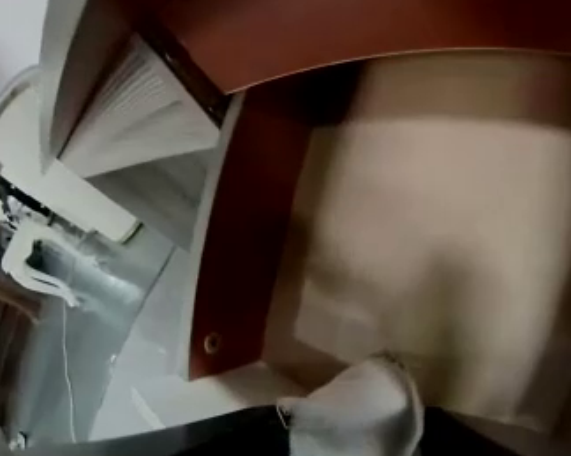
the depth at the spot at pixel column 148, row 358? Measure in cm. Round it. 73 centimeters
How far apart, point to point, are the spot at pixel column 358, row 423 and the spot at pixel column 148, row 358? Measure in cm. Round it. 85 centimeters
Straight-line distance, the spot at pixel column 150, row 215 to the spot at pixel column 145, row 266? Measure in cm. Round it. 33 centimeters
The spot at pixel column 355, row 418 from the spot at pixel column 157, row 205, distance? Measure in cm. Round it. 77 centimeters
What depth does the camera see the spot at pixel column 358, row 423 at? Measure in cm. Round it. 8 centimeters
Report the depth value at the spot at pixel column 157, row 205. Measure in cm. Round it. 74 centimeters
